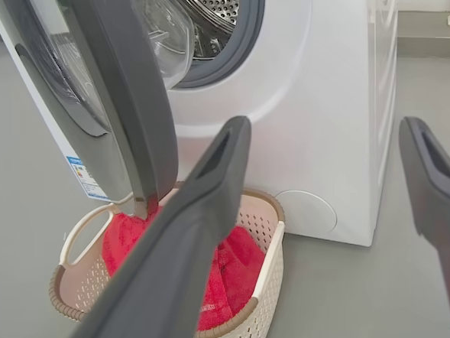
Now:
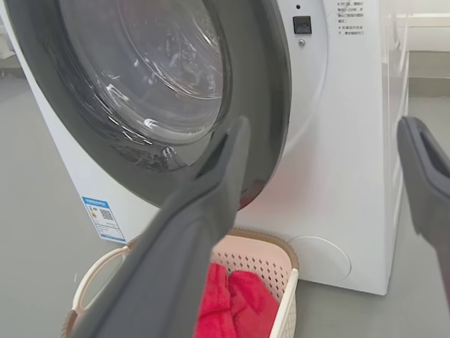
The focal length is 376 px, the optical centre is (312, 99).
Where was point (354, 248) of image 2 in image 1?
[339, 202]
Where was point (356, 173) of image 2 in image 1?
[341, 127]
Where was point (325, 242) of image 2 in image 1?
[311, 197]
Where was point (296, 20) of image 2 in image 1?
out of view
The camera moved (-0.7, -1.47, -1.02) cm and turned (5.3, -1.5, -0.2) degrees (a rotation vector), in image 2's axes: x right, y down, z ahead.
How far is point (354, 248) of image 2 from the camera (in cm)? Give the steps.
Match in image 1: (339, 202)
Lens distortion: small
Corrected for the turn = (339, 202) rotated by (-5.3, 1.5, 0.2) degrees = (349, 241)
Parallax in y = 241 - 248 = -7 px, too small to triangulate
Estimated depth ≈ 57.8 cm
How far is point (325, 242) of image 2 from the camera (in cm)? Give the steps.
Match in image 1: (311, 197)
Lens distortion: small
Corrected for the turn = (311, 197) rotated by (-5.3, 1.5, 0.2) degrees = (321, 235)
Parallax in y = 235 - 242 = -7 px, too small to triangulate
Estimated depth ≈ 58.9 cm
